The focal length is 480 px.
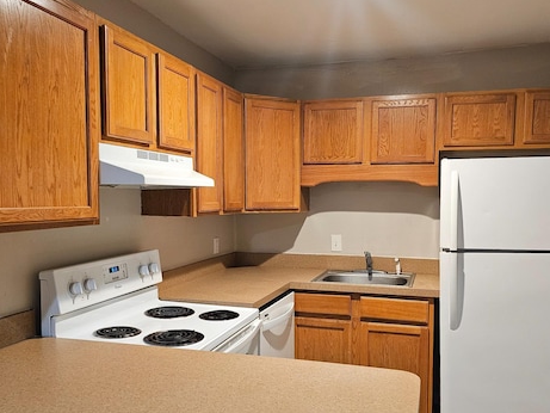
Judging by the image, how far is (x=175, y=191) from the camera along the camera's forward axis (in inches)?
99.0

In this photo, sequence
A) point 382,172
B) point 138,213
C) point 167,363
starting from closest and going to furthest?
point 167,363, point 138,213, point 382,172

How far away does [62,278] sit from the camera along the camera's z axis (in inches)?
77.4

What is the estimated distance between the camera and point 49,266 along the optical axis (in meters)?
2.02

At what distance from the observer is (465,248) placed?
248 centimetres

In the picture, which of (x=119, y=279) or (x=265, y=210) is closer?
(x=119, y=279)

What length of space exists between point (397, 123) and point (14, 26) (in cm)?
220

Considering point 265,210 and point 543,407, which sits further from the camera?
point 265,210

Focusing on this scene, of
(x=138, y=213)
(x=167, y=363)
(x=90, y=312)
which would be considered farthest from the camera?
(x=138, y=213)

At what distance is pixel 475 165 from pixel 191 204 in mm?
1488

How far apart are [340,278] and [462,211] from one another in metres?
1.14

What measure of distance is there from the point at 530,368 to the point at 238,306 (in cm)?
156

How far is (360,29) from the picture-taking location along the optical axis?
278 cm

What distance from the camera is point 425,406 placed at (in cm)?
276

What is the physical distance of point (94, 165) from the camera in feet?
5.77

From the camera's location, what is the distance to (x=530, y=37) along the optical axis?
287 cm

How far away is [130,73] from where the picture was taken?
1.97 meters

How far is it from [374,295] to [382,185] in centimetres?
89

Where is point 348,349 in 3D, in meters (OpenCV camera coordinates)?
(0.46, 0.88, 2.91)

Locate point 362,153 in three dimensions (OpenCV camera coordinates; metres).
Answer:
(0.57, -0.35, 3.12)

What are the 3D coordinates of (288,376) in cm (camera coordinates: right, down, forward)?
(4, 52, 146)

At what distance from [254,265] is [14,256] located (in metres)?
2.02

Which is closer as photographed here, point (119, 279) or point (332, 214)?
point (119, 279)
